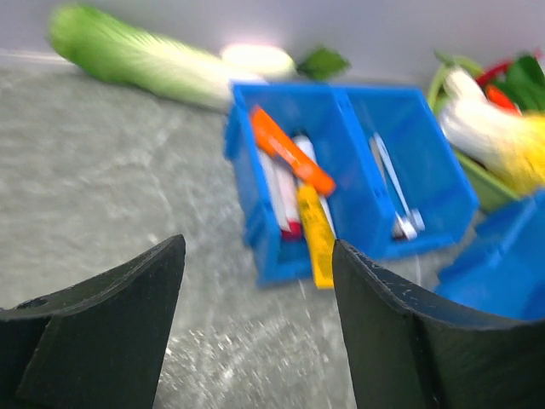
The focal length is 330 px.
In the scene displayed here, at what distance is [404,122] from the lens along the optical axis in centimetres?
54.3

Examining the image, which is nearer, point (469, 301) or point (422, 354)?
point (422, 354)

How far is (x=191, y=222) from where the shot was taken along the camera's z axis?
43.7cm

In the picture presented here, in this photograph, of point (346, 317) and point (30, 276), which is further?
point (30, 276)

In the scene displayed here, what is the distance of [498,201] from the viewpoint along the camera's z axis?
55.2 cm

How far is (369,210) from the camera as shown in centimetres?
41.2

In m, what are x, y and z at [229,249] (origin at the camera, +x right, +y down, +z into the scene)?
(-0.055, 0.056, 0.436)

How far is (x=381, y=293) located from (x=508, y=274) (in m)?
0.601

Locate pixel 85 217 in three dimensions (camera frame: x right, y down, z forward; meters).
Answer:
(-0.225, 0.013, 0.401)

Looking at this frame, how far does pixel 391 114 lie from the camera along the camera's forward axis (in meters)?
0.543

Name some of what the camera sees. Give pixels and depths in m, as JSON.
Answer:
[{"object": "divided blue bin", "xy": [273, 247], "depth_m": 0.351}, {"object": "orange tube", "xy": [293, 150], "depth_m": 0.456}, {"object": "yellow tube", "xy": [317, 237], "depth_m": 0.404}]

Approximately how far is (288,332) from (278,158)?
0.749 feet

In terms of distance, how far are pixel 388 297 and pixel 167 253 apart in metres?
0.081

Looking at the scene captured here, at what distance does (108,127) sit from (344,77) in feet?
1.459

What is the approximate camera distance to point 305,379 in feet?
1.285

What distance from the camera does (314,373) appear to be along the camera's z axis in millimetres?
398

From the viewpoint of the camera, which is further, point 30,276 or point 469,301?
point 469,301

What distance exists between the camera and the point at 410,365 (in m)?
0.066
